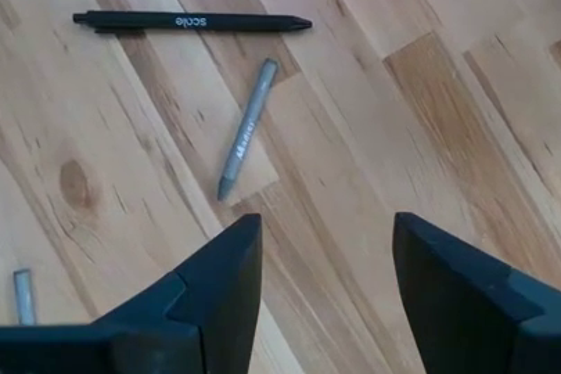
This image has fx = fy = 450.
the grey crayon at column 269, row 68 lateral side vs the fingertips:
left
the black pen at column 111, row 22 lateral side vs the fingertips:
left
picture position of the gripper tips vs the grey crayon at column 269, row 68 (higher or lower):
lower
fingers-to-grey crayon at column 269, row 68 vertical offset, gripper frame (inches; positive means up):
0.4
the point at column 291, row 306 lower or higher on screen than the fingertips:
lower
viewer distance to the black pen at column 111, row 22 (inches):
10.7
